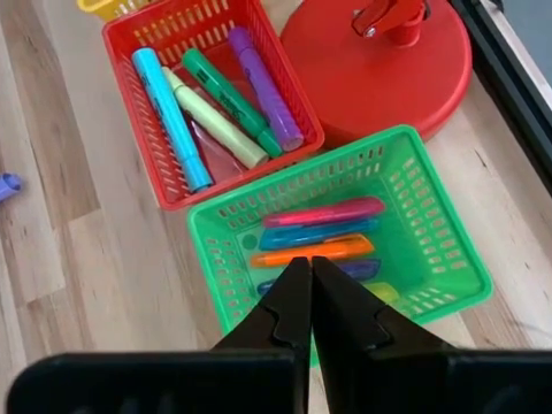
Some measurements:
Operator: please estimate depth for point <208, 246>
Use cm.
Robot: It's roughly 23.6 centimeters from the lens.
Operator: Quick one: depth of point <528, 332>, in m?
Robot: It's roughly 0.249 meters from the lens.
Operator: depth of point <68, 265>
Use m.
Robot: Depth: 0.294 meters.
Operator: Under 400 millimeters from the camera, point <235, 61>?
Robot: Yes
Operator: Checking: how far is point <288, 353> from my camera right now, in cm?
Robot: Its depth is about 3.5 centimeters.
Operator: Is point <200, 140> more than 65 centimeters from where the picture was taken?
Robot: No
